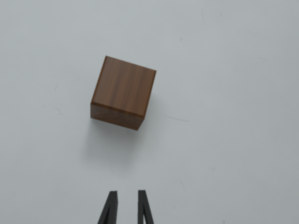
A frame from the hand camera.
left/right distance from the fingertips to the block located at <122, 93>
0.5 centimeters left

For the hand to aim right at the block located at <122, 93>, up or down according to its camera?
up

What's the approach distance from the fingertips to the block located at <122, 93>?
5.9 centimeters

